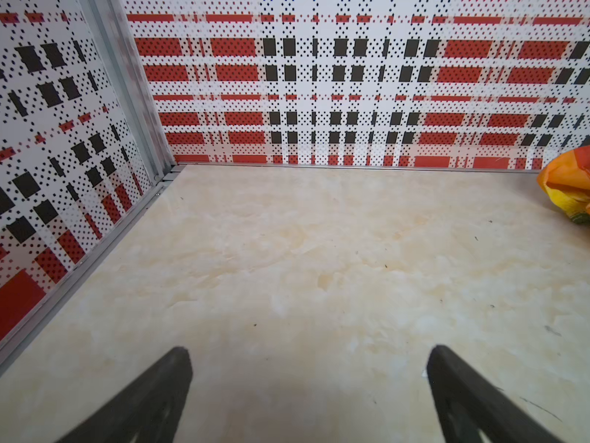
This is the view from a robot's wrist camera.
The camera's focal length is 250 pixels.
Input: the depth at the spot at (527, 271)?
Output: I'd estimate 252 millimetres.
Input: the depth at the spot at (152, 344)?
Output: I'd estimate 213 millimetres.
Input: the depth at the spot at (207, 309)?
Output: I'd estimate 235 millimetres.
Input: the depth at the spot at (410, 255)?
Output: I'd estimate 276 millimetres.
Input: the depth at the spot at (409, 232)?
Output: I'd estimate 306 millimetres.
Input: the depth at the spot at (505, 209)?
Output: I'd estimate 334 millimetres.
